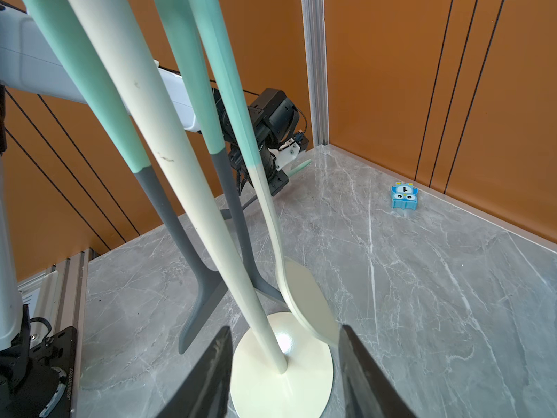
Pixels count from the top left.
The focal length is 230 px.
Find out if the surface at <426, 33> is farther than 70 centimetres from the camera Answer: Nope
How much further from the camera does the surface at <489, 126> appear to be than the surface at <148, 94> (centimeters)? Number only. Answer: 30.4
Tell me the distance between the camera and the surface at <256, 398>. Measure in centimeters. Number only. Answer: 30.0
How far does the surface at <447, 173> lie from the point of view of this shot (centimeters)? Number only. Answer: 50.8
